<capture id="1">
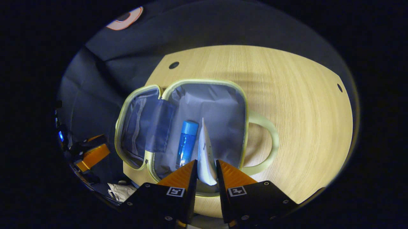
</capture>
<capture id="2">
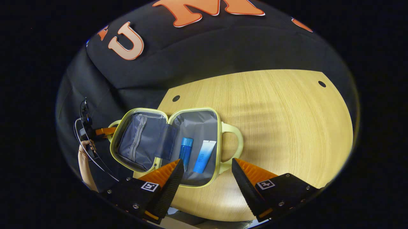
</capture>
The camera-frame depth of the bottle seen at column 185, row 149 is 32.2 cm.
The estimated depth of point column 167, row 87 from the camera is 65.2 cm.
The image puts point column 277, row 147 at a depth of 23.7 cm.
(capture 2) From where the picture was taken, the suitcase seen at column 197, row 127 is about 37.9 cm away.
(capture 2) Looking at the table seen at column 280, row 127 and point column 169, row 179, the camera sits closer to point column 169, row 179.
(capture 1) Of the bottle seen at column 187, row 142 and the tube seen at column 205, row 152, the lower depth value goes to the tube.
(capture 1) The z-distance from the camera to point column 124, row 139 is 29.3 cm.
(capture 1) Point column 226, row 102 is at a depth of 24.9 cm.
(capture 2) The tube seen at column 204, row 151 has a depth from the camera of 29.3 cm.
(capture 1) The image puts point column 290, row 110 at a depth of 20.9 cm.
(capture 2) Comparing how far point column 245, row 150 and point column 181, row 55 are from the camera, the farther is point column 181, row 55.
